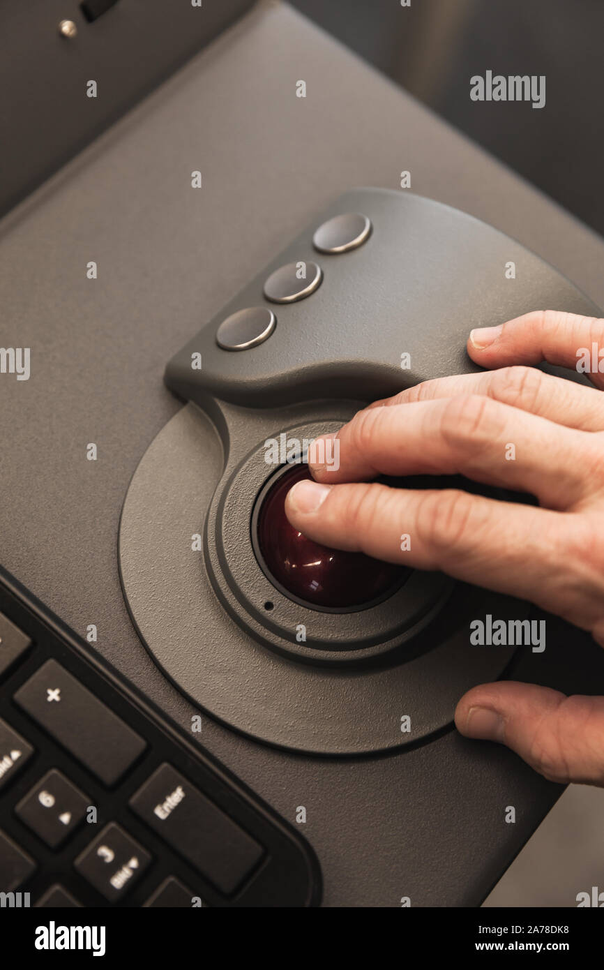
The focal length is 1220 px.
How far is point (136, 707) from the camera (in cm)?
30.8
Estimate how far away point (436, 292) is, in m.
0.34
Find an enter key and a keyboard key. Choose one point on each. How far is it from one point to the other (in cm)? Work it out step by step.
Enter key: pixel (197, 828), depth ≈ 29.9 cm
Keyboard key: pixel (79, 721), depth ≈ 30.3 cm
Gap in the image plane ≈ 3.9 cm
Depth gap = 30.3 - 29.9 = 0.4 cm
Straight-line distance = sqrt(gap in the image plane^2 + depth gap^2) = sqrt(3.9^2 + 0.4^2) = 3.9 cm
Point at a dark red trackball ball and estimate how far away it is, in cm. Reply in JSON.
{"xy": [315, 560], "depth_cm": 33.0}
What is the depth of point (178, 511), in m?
0.33
